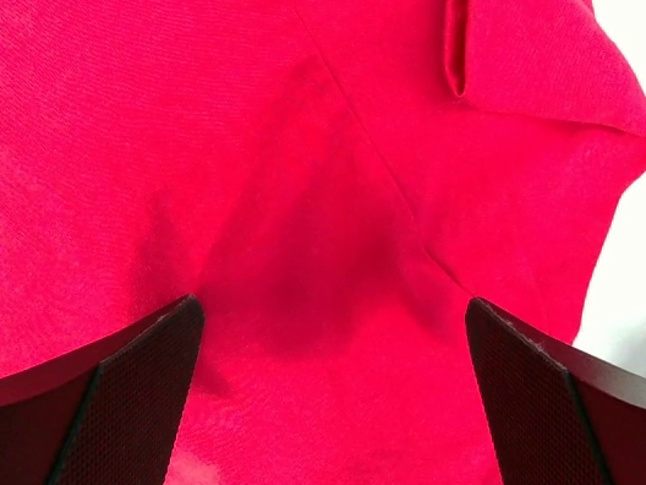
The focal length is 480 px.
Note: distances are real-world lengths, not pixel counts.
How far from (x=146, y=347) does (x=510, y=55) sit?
5.26 inches

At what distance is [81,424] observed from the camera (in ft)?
0.27

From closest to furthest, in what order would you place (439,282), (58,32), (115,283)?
1. (58,32)
2. (115,283)
3. (439,282)

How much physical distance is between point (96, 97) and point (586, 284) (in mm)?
180

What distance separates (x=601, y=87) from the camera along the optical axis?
15.4 cm

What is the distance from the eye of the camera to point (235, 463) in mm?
169

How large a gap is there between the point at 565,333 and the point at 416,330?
6.4 cm

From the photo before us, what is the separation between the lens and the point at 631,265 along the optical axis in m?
0.19

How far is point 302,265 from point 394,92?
0.06 meters

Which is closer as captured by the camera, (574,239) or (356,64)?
(356,64)

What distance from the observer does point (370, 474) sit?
181 mm

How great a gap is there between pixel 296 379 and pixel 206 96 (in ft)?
0.32

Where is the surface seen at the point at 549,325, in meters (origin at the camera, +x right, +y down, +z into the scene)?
(0.088, 0.032, 0.182)

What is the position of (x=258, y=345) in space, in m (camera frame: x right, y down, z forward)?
(-0.021, 0.034, 0.160)

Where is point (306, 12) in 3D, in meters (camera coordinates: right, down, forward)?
(-0.005, -0.065, 0.136)

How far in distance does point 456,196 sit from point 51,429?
0.13 metres

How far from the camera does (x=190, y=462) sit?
165mm

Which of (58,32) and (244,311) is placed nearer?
(58,32)

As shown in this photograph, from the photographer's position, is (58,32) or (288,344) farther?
(288,344)

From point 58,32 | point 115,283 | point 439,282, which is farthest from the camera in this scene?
point 439,282

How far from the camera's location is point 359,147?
150 millimetres

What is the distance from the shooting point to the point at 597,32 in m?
0.15

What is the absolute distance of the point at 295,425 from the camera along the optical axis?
170 mm
